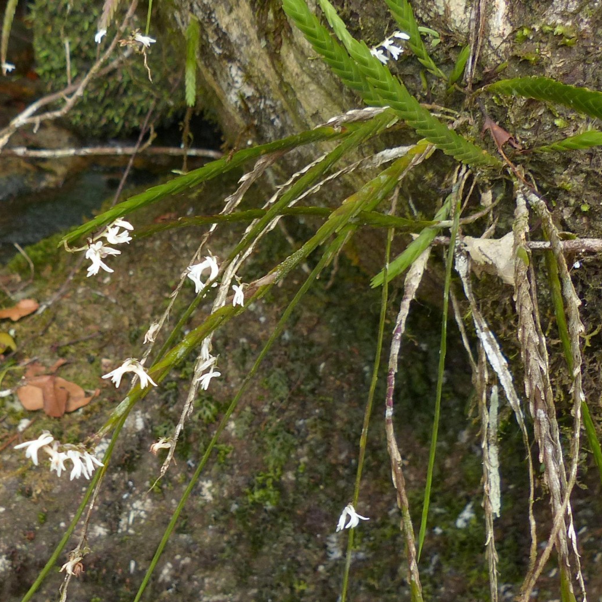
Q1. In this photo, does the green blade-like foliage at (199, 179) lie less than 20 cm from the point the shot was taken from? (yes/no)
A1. no

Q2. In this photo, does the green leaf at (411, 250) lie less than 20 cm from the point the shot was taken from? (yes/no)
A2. no

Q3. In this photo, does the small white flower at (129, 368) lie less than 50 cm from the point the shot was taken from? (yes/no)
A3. yes

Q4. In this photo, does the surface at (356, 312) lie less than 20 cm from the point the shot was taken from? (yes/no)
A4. no

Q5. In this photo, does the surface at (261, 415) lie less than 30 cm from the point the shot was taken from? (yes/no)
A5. no

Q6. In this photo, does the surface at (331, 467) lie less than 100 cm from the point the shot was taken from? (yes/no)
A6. yes

